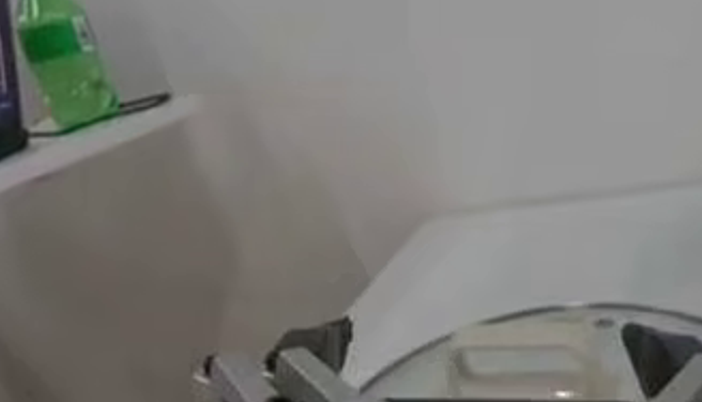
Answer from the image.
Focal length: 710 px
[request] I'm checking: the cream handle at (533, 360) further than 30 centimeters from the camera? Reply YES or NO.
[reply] YES
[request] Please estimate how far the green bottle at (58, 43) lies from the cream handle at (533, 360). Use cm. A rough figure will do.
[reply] 56 centimeters
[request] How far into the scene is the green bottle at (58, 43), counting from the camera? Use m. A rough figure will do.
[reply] 0.72 meters
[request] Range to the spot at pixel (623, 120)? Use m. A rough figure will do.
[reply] 0.70 meters
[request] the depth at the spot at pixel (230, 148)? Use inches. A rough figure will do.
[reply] 38 inches
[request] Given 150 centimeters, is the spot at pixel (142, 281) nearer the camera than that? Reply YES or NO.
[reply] YES
